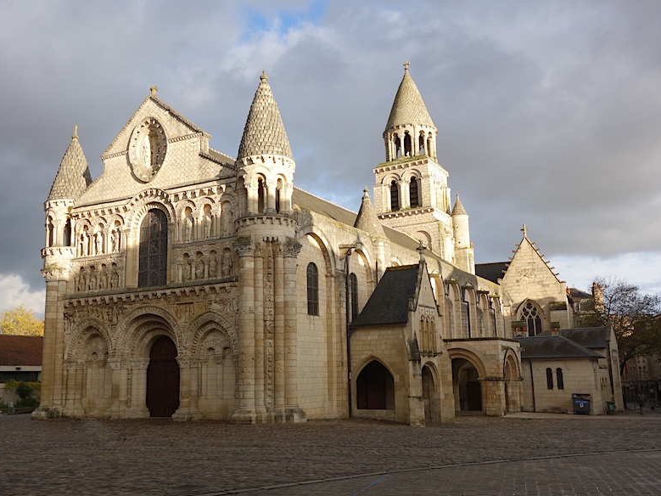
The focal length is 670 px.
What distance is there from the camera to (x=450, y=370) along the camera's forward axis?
110ft

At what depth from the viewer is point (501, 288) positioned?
192 ft

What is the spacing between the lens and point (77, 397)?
3252 centimetres

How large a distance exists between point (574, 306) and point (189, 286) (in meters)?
41.4

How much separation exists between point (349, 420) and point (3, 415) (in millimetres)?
20041

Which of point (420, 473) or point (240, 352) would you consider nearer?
point (420, 473)

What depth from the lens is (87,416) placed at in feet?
105

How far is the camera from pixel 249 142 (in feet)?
96.9

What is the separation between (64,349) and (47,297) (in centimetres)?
282

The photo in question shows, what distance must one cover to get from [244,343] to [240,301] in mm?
1732

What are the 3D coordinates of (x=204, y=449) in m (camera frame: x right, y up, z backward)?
(-3.38, -5.39, -17.75)

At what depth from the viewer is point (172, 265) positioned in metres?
31.3

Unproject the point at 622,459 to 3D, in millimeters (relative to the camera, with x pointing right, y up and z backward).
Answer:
(6775, -4915, -15598)

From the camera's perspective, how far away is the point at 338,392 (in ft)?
102

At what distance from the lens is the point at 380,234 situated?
3772 cm

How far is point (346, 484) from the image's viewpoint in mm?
12070

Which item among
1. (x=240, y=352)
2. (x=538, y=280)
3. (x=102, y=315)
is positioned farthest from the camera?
(x=538, y=280)

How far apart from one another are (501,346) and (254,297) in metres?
15.2

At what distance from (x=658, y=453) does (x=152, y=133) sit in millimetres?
26998

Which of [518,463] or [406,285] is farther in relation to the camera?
[406,285]

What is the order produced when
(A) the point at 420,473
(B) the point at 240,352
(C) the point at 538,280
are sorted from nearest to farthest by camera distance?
(A) the point at 420,473 → (B) the point at 240,352 → (C) the point at 538,280

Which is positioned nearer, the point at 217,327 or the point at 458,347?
the point at 217,327

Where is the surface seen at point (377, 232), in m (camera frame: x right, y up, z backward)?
(2.64, 0.89, -37.74)
